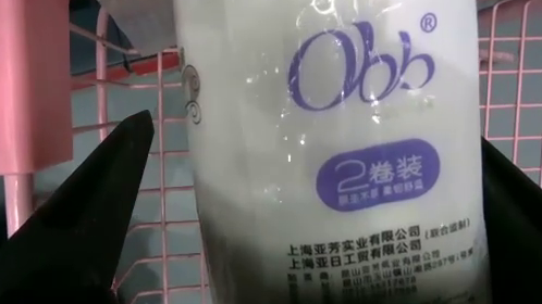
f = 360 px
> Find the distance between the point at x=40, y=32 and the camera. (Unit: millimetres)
112
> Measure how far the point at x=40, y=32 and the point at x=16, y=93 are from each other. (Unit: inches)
1.0
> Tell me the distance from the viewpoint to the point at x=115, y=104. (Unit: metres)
0.762
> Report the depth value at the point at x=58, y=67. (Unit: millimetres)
123
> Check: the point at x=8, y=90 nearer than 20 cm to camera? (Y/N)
Y
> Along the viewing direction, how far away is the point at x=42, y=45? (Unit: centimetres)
11.2
